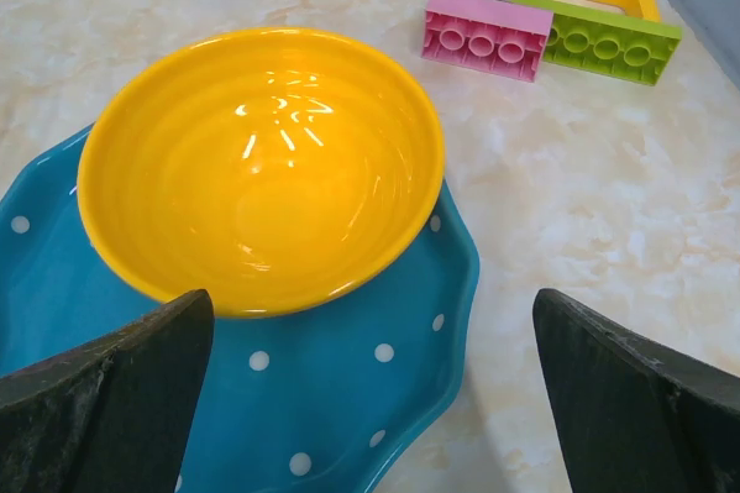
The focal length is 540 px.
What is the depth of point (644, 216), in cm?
24.7
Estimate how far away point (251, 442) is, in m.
0.184
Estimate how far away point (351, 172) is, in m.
0.224
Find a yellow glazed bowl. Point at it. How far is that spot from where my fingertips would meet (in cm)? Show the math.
Where the fingertips would meet: at (374, 302), depth ≈ 14.9 cm
Yellow glazed bowl: at (262, 163), depth ≈ 23.1 cm
Ahead = object depth − fingertip depth = 23.1 − 14.9 = 8.2 cm
Right of the fingertips ≈ -5.0 cm
Down from the fingertips ≈ -4.8 cm
Distance = √(ahead² + right² + down²) = √(8.2² + (-5.0)² + (-4.8)²) = 10.7 cm
